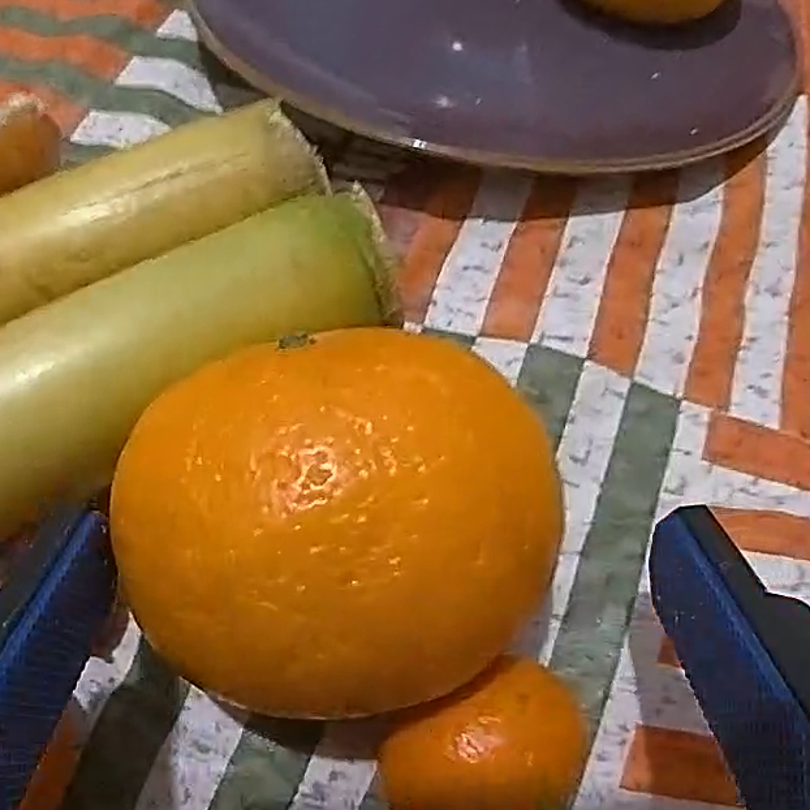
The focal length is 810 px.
**Not the pixel distance, the real one: how far is the purple plate located at x=403, y=63 from the large orange located at x=337, y=518, in centimeters? Leave out the unit.**
16.2

**Tell me how far into the scene the large orange sits, measured from the camera. Give it in centimeters. Leave out the unit.**
9.4

**How much jaw opening does the large orange require, in centimeters? Leave out the unit.**
6.3

